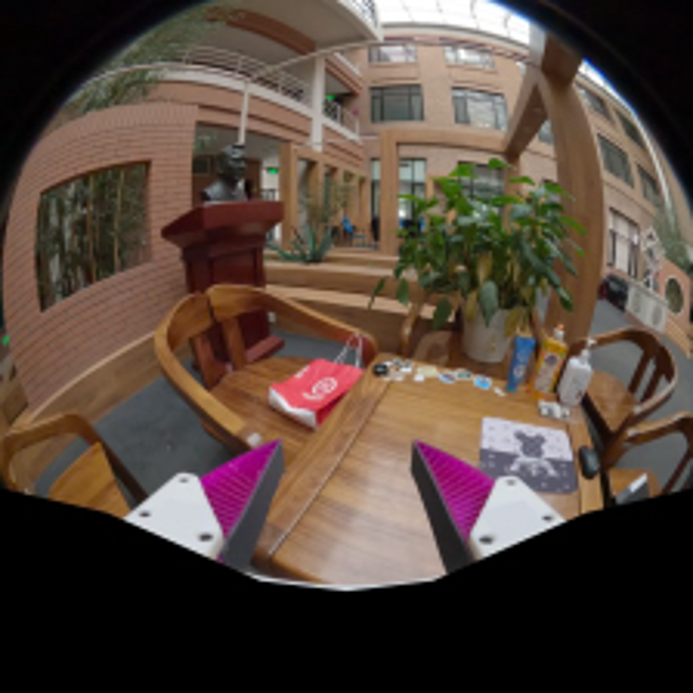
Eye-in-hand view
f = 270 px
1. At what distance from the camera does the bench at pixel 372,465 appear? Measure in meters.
0.474
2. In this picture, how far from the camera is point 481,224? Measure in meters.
0.797
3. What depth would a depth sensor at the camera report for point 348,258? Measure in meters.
3.163
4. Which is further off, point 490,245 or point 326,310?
point 326,310
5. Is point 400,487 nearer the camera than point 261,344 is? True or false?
True.
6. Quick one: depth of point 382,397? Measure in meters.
0.662
